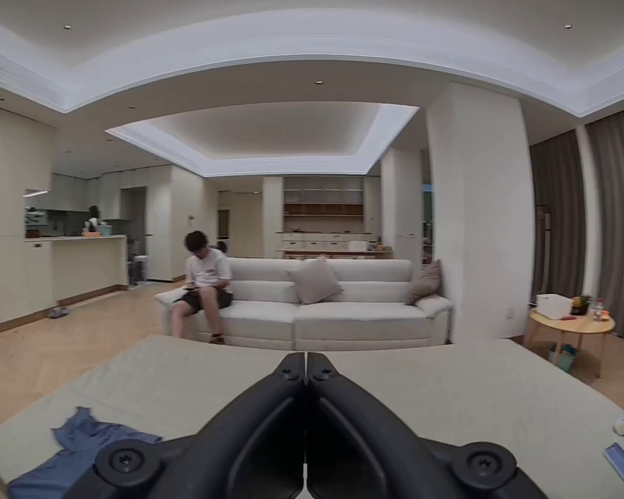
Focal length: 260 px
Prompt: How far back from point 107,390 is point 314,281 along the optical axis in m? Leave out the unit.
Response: 1.85

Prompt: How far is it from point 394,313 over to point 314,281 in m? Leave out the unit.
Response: 0.82

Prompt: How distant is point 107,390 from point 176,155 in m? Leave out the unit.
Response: 4.83

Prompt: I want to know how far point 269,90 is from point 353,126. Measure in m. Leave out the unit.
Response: 1.98

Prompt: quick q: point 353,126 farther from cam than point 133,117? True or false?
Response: True.

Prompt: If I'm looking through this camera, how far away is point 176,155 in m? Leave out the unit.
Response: 4.43

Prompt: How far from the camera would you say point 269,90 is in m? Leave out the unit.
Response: 2.15

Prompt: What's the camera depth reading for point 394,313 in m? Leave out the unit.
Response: 2.14

